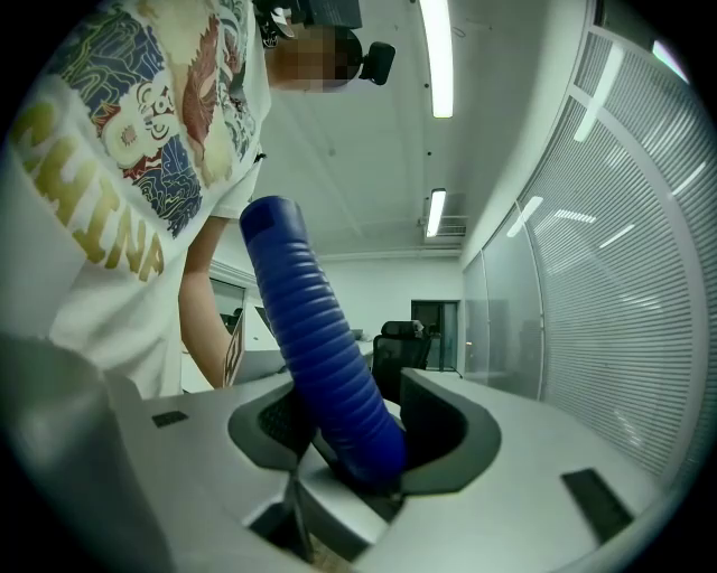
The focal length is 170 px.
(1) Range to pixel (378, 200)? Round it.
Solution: 3.7 m
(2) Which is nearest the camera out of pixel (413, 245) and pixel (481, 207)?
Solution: pixel (481, 207)
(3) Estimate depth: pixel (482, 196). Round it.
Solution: 2.5 m
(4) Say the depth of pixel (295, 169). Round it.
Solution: 2.8 m
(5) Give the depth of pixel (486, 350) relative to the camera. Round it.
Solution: 2.2 m
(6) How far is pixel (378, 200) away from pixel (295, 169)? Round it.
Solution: 2.0 m
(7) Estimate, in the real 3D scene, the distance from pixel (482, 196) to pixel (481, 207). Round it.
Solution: 0.2 m
